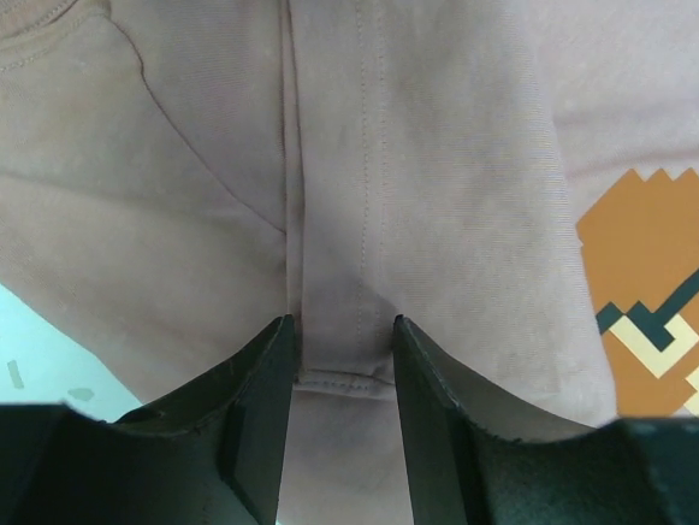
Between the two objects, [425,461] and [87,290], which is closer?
[425,461]

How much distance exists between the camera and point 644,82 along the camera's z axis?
150 millimetres

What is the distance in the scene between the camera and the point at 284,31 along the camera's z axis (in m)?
0.146

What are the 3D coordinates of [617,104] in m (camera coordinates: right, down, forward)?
(0.086, -0.051, 0.151)

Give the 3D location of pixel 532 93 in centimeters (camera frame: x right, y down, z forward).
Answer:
(5.7, -5.3, 14.9)

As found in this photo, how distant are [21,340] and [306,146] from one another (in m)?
0.119

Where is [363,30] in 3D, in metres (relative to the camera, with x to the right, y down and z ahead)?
(0.004, -0.071, 0.146)

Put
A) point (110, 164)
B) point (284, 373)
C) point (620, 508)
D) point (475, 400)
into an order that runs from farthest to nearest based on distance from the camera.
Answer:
point (110, 164) > point (284, 373) > point (475, 400) > point (620, 508)

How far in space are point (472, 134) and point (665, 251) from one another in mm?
78

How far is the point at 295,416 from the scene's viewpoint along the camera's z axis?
165 mm

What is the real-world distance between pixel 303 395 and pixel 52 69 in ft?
0.428

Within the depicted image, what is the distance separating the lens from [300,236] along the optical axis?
15.1cm

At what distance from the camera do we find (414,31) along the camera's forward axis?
147 millimetres

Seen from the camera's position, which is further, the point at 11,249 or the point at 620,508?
the point at 11,249

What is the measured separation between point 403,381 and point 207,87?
0.348 feet

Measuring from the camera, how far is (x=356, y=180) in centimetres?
15.1

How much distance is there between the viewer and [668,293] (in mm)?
161

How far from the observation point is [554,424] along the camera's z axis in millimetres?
69

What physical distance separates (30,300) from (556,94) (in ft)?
0.612

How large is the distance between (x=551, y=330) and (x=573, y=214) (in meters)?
0.038

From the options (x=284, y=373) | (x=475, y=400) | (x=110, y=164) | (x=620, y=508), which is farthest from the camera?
(x=110, y=164)

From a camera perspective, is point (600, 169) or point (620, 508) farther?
point (600, 169)

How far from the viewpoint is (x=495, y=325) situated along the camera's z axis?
0.152 metres
